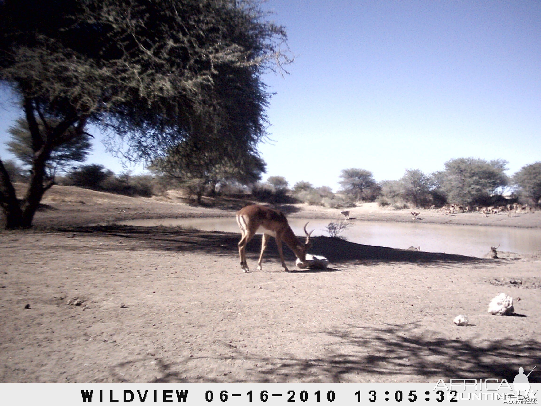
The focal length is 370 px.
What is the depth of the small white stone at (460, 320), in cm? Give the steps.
Edge pixels: (453, 320), (468, 320)
Real size ≈ 22.8 cm
Size in pixels = 468 − 453 = 15 px
Depth = focal length × real size ÷ size in pixels = 370 × 22.8 ÷ 15 = 562.4 cm
